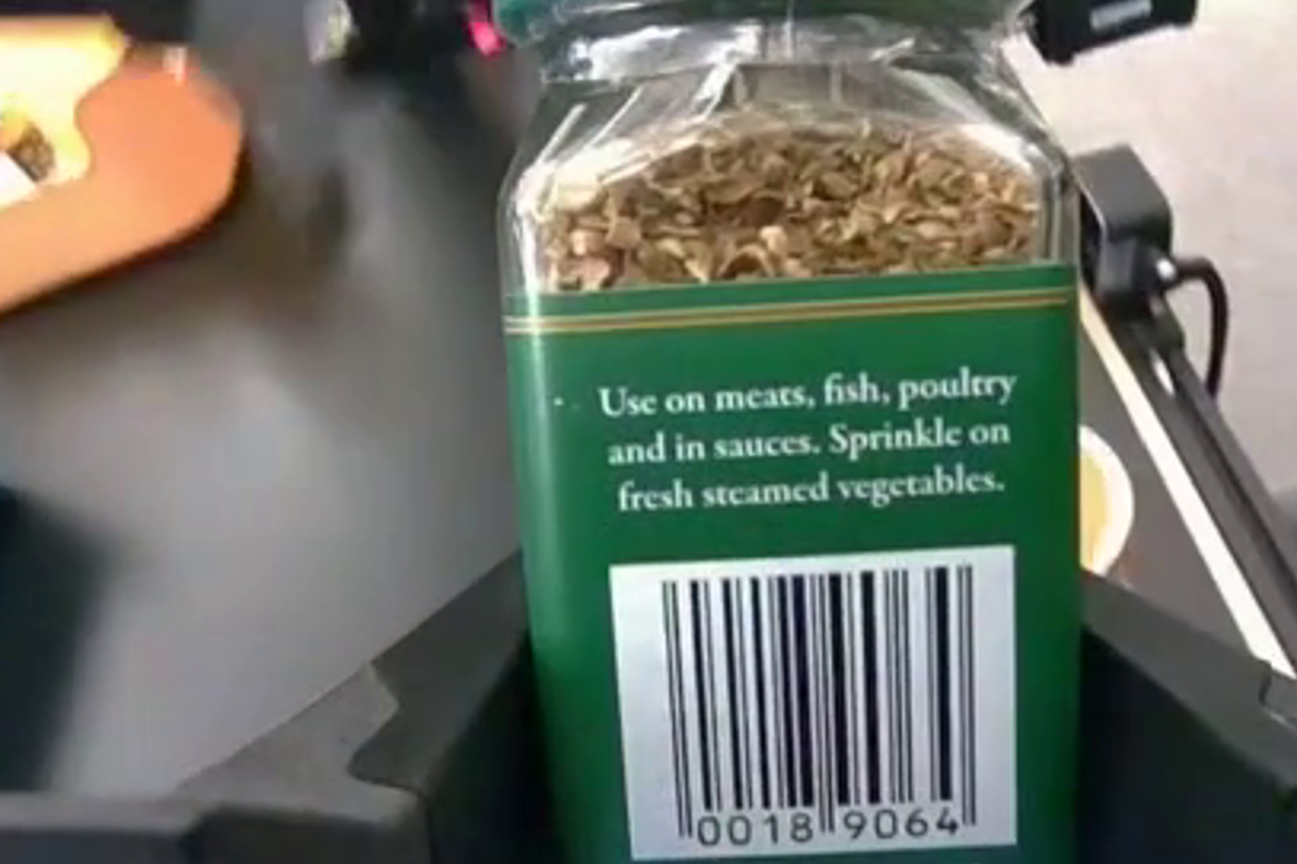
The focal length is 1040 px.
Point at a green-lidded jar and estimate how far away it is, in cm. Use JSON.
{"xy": [788, 205], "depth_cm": 7.5}
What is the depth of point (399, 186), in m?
0.664
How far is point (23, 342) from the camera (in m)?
0.679
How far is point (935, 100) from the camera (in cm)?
7.7
